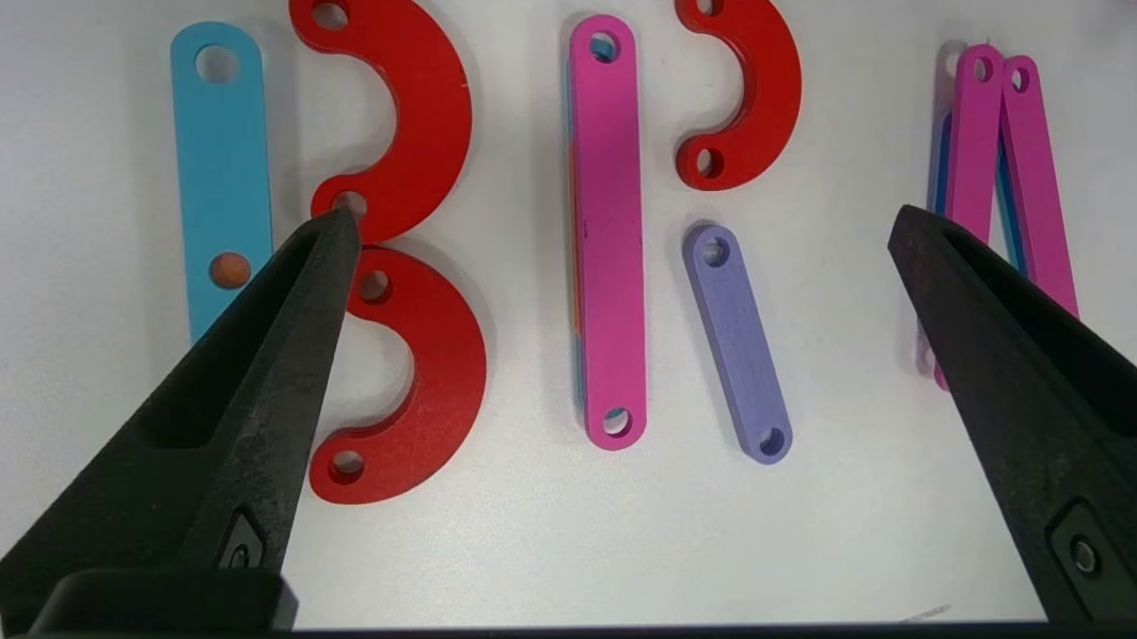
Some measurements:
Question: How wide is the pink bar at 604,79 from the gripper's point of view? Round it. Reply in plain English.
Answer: The real-world width of the pink bar at 604,79 is close to 0.02 meters.

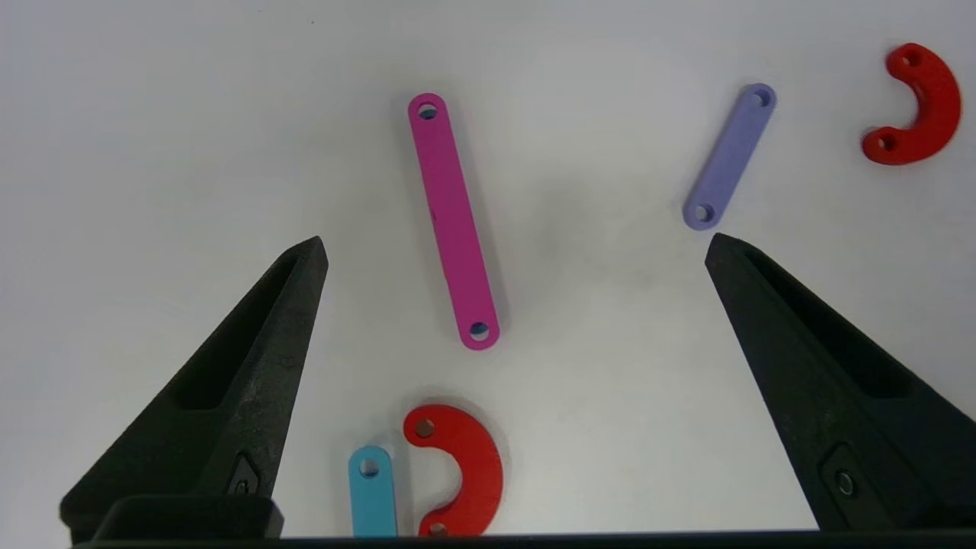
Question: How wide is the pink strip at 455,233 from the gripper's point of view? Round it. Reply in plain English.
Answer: The real-world width of the pink strip at 455,233 is close to 0.02 meters.

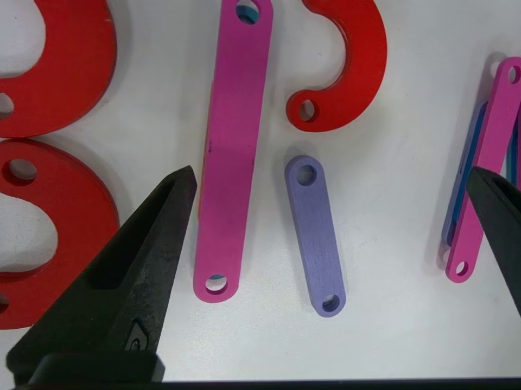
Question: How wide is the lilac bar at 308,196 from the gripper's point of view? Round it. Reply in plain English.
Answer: The real-world width of the lilac bar at 308,196 is close to 0.02 meters.

